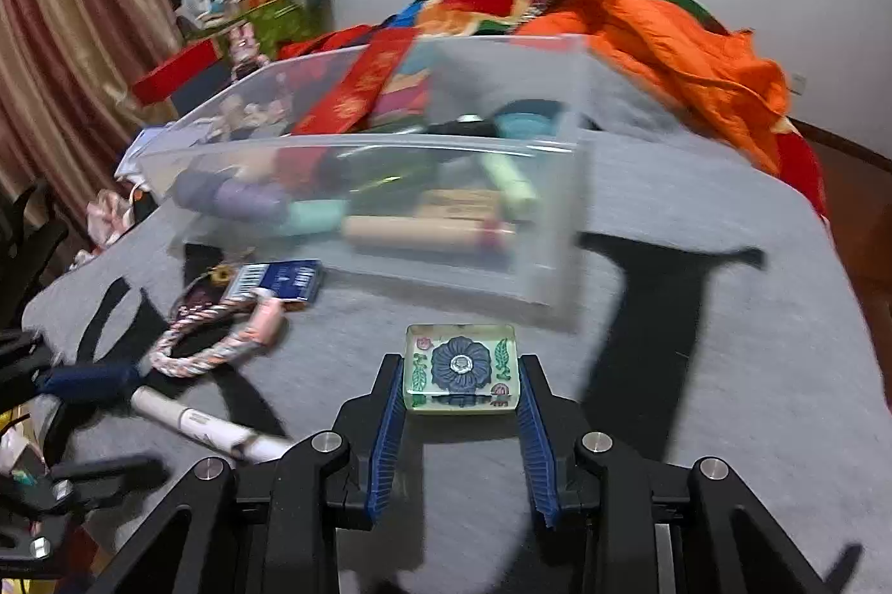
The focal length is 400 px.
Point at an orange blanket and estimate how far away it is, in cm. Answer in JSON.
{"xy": [746, 110], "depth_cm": 30.5}
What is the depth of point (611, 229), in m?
0.19
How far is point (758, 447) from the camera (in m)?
0.10
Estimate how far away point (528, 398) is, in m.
0.10
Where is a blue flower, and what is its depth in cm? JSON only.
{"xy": [462, 364], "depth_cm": 11.5}
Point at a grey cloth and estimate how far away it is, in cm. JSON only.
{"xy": [782, 392], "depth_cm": 11.3}
